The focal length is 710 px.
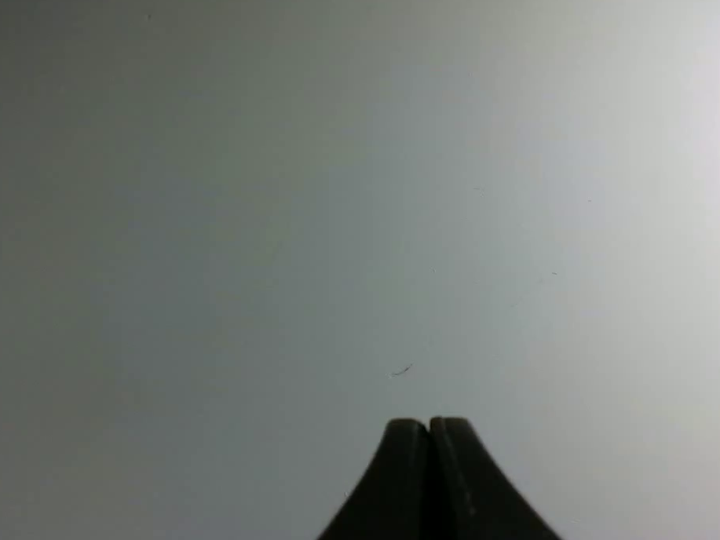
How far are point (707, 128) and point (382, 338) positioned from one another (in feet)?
0.787

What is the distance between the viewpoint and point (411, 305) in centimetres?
37.5

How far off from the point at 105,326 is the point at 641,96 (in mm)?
328

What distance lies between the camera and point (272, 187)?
15.00 inches

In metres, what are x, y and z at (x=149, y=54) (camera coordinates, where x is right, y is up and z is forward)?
(-0.111, 0.115, 0.391)

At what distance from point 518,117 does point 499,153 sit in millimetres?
26

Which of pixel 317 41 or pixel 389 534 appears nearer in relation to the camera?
pixel 389 534

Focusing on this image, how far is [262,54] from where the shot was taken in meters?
0.399

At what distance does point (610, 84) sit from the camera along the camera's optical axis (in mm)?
422

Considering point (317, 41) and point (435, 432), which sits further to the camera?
point (317, 41)

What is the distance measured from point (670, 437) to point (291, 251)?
0.746ft

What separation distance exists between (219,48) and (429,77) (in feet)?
0.382

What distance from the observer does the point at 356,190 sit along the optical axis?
386 millimetres

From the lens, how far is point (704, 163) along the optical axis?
418 millimetres

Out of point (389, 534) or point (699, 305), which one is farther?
point (699, 305)

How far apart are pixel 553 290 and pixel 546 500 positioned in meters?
0.112

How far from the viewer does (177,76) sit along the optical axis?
39.0cm

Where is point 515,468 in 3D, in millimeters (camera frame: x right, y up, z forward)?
(80, -102, 361)

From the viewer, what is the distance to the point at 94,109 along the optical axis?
0.381m

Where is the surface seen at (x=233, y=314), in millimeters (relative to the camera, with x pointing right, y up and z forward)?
(-63, -22, 363)

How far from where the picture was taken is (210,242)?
370 millimetres
